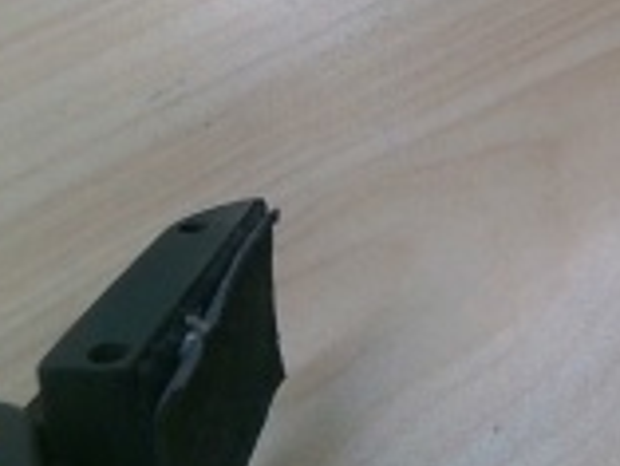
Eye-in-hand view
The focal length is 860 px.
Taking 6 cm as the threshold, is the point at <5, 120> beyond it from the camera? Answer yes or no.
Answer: yes
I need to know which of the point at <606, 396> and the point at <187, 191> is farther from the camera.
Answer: the point at <187, 191>
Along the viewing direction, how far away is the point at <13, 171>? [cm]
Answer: 15.3 cm
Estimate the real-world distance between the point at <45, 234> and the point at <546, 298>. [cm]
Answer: 8.0 cm
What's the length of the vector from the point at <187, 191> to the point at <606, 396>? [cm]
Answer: 7.4 cm
